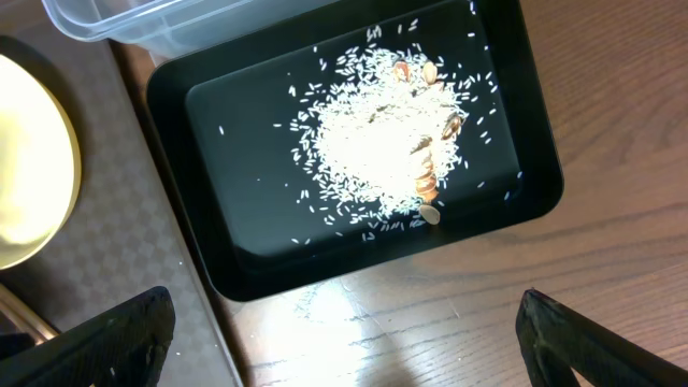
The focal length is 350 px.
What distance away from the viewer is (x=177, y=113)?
0.922ft

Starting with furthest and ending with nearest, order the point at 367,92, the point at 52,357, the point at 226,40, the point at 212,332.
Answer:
the point at 212,332 → the point at 367,92 → the point at 226,40 → the point at 52,357

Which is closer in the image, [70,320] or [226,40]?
[226,40]

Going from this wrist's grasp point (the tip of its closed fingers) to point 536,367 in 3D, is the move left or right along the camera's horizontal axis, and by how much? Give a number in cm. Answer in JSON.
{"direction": "right", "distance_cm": 4.9}

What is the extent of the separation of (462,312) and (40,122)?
1.305 ft

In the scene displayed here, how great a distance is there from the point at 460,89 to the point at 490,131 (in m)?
0.04

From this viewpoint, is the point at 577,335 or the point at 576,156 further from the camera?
the point at 576,156

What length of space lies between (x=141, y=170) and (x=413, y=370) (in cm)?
29.7

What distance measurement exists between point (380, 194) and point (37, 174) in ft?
0.97

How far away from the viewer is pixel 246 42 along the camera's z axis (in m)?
0.26

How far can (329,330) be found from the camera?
31.1 centimetres

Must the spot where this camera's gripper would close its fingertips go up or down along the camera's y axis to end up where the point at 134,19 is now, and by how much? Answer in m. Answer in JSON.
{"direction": "up", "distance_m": 0.128}

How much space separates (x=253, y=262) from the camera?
0.997 feet

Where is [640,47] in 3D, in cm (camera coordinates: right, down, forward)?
(23.8, -11.4, 27.4)

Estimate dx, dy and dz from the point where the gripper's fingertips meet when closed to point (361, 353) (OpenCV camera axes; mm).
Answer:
(19, 110, 218)

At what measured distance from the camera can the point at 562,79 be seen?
0.28 meters

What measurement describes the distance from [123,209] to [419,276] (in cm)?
26.5

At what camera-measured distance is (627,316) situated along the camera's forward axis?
0.984ft

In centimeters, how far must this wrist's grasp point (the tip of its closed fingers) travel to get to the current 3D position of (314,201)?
20.4

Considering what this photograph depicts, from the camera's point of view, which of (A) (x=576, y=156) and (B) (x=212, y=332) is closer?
(A) (x=576, y=156)

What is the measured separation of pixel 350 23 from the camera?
271 millimetres

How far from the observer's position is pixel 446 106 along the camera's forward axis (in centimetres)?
28.2

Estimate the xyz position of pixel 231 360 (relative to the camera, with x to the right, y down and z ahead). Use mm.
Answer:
(-98, 152, 312)

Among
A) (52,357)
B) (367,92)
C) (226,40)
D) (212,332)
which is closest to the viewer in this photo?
(52,357)

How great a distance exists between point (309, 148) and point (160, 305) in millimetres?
212

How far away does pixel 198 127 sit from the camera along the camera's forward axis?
0.29 meters

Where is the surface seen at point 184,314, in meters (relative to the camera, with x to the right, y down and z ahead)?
(-0.140, 0.110, 0.311)
